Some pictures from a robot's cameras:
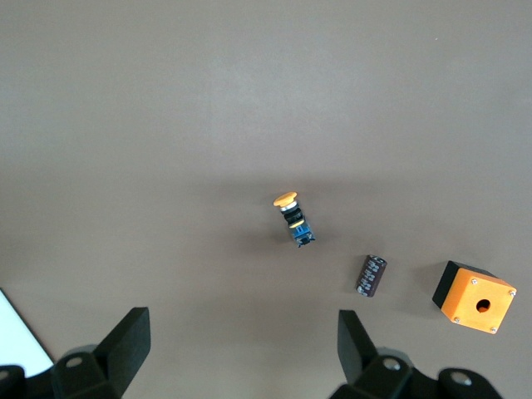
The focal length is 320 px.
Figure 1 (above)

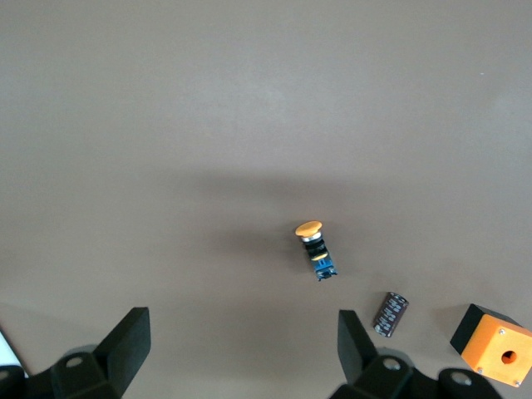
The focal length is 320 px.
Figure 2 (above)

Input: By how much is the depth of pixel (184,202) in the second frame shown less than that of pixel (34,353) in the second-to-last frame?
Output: 4.1 in
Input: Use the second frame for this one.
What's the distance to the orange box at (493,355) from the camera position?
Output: 17.4 in
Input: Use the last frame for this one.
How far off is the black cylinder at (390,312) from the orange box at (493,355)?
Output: 5.7 in
